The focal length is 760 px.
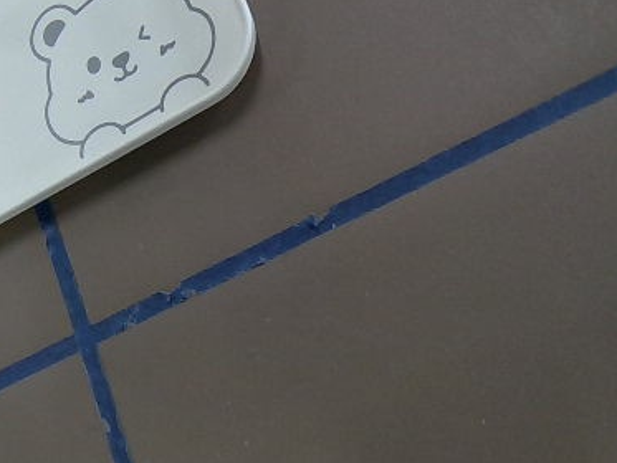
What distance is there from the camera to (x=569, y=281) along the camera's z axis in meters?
0.311

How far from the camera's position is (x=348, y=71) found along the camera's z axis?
35.8 cm

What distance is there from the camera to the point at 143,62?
0.391 m

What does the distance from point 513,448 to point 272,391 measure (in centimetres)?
10.5

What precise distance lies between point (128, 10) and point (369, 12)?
129 millimetres

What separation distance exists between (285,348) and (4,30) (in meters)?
0.244

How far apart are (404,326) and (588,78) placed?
12.6 cm

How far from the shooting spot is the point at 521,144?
0.327 metres

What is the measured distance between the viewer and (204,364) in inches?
13.86

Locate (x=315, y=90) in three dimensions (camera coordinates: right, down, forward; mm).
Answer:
(3, -65, 361)

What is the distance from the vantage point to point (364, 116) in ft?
1.152

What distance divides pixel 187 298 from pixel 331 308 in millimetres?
71

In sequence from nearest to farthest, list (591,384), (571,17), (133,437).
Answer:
(591,384), (571,17), (133,437)

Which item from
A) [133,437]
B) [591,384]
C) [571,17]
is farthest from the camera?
[133,437]

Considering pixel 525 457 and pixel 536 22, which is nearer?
pixel 525 457

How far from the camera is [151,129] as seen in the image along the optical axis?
0.373m

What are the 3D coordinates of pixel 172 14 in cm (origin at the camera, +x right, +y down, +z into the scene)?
(-6.9, -11.0, 39.1)

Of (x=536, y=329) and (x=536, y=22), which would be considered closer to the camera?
(x=536, y=329)

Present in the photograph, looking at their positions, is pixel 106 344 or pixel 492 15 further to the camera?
pixel 106 344

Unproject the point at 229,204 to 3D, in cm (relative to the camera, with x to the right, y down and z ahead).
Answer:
(-3.8, -1.3, 36.4)

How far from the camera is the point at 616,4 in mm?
327

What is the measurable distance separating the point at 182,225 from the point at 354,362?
0.354 feet

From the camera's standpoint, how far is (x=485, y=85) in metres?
0.337
